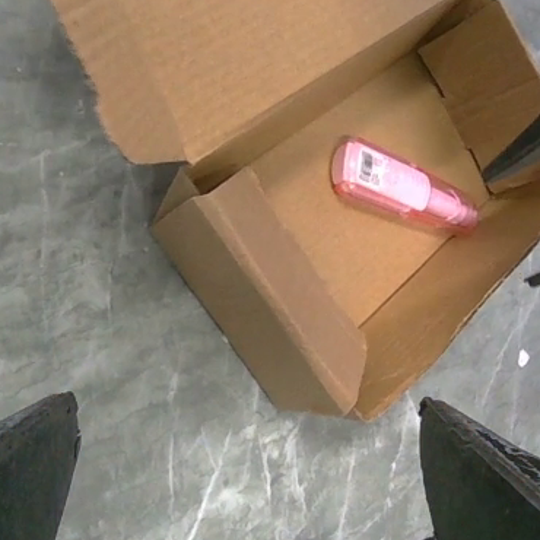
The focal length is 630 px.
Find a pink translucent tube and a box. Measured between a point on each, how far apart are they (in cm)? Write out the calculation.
Pink translucent tube: at (380, 181), depth ≈ 28.1 cm
Box: at (245, 69), depth ≈ 20.9 cm
Gap across the image ≈ 6.0 cm
Depth gap = 28.1 − 20.9 = 7.2 cm
Straight-line distance = √(gap across the image² + depth gap²) = √(6.0² + 7.2²) = 9.4 cm
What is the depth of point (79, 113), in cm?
23.2
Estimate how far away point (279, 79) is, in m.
0.216
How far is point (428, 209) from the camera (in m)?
0.297
